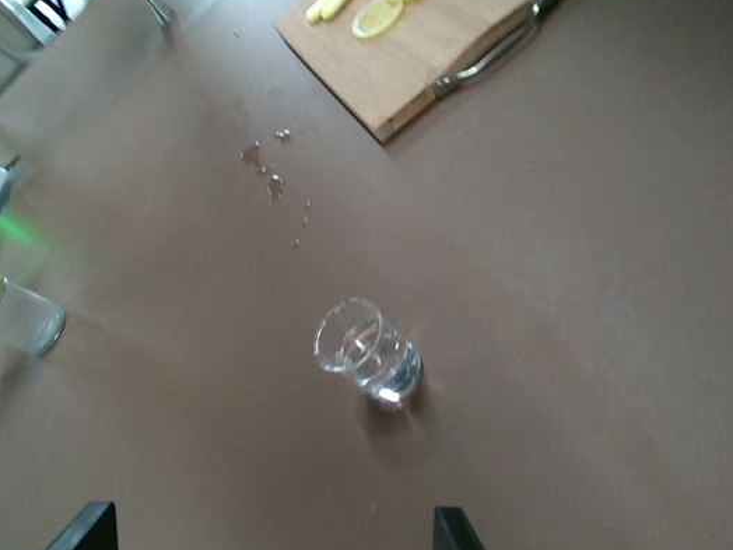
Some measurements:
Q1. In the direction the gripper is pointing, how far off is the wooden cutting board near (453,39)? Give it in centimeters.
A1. approx. 33.4 centimeters

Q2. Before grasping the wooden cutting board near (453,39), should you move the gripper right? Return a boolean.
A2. true

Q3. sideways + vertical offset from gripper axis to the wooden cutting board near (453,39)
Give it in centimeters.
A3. 13.4 centimeters to the right; 26.6 centimeters up

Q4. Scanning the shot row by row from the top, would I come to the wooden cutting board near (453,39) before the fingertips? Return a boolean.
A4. true

